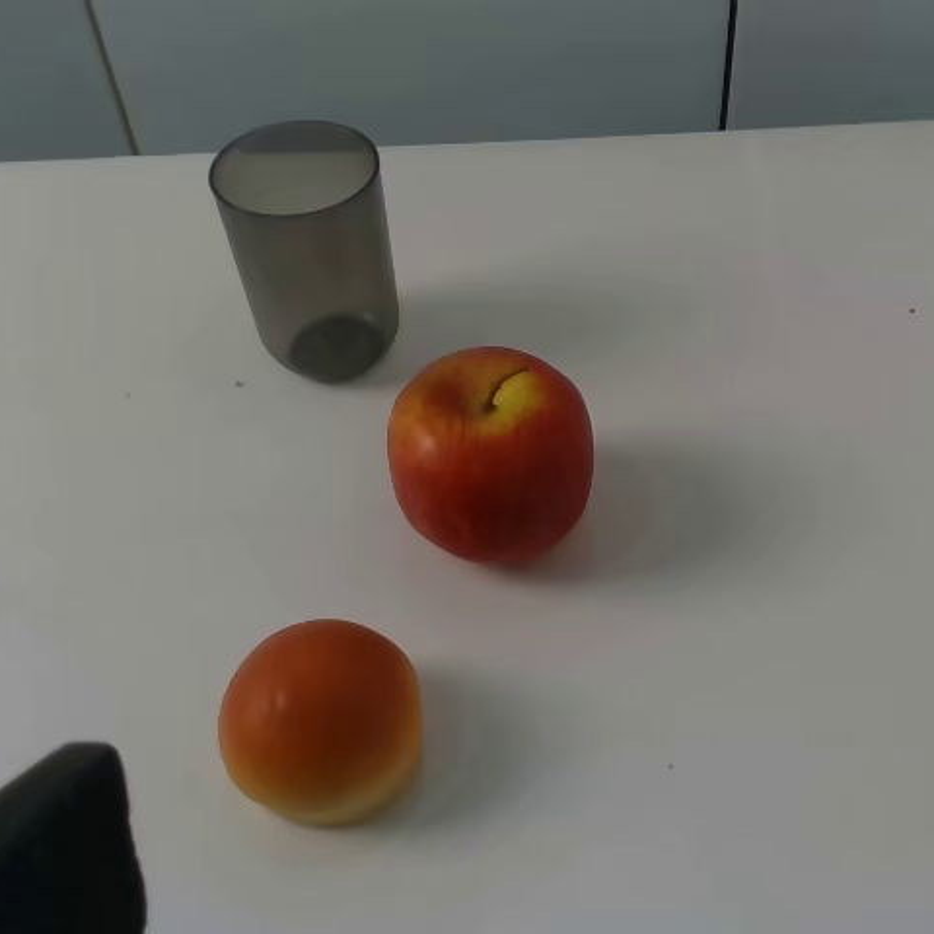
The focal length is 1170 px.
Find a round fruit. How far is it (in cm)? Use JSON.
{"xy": [320, 718], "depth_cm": 36.2}
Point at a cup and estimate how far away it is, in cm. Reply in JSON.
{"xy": [308, 242], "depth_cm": 46.7}
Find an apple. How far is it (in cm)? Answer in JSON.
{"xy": [489, 454], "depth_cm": 41.0}
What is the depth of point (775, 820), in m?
0.387
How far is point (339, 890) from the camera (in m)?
0.375
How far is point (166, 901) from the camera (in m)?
0.374
